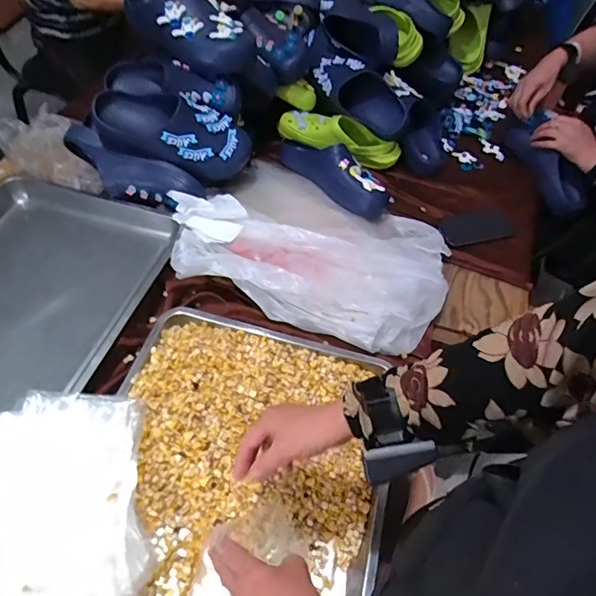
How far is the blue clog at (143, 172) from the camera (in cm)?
91.1
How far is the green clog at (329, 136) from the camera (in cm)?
107.9
